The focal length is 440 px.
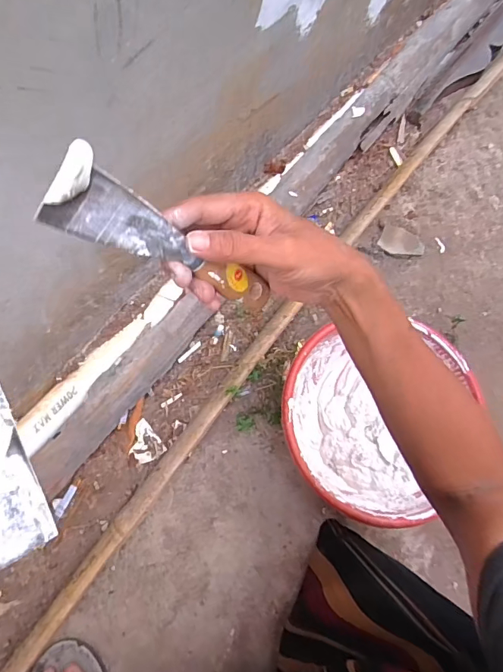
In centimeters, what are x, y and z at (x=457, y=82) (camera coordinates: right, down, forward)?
(39.3, -48.3, 82.0)

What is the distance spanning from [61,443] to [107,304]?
188mm

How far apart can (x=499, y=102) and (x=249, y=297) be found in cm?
82.7

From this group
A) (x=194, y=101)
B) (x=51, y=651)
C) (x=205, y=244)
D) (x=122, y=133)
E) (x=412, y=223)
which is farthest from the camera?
(x=412, y=223)

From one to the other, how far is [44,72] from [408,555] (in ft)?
2.229

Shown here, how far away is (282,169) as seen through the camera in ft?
2.262

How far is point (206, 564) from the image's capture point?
1.946 ft

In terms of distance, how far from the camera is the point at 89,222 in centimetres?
22.8

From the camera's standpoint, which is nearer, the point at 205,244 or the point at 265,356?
the point at 205,244

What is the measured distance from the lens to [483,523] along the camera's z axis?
0.317 metres

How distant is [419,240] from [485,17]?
1.714 ft

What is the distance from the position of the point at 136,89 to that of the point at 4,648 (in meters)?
0.646

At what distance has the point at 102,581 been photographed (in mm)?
576

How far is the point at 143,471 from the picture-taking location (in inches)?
24.24

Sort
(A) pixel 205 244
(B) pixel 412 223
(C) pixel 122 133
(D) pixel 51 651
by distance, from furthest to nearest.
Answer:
(B) pixel 412 223, (D) pixel 51 651, (C) pixel 122 133, (A) pixel 205 244

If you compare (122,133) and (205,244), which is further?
(122,133)

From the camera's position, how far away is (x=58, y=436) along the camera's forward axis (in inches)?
22.53

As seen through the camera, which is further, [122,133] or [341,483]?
[341,483]

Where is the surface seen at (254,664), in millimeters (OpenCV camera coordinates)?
(4, 402, 564)

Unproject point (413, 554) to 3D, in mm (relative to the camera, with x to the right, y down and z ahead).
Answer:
(220, 297, 620)

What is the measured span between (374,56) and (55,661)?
1.011 meters

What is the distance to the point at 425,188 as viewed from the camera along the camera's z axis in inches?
30.30

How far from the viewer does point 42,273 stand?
42.3 centimetres
